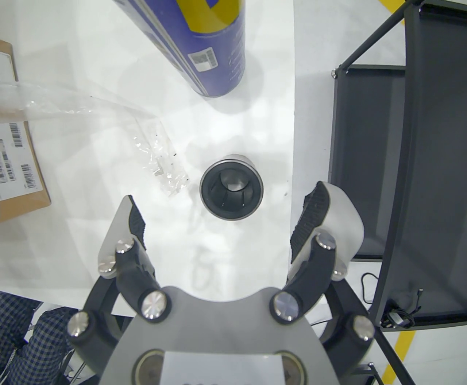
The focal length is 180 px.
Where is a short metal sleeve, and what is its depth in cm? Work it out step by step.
Location: (231, 191)
Edge pixels: (204, 204), (259, 175)
Span in the image = √((259 − 204)² + (204 − 175)²) = 62 px
Physical span ≈ 5.0 cm
Depth = focal length × physical span ÷ span in the image = 180 × 5.0 ÷ 62 = 14.5 cm
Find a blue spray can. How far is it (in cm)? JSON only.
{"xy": [205, 44], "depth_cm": 9.3}
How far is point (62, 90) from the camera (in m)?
0.209
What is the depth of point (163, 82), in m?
0.193
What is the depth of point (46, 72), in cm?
20.6
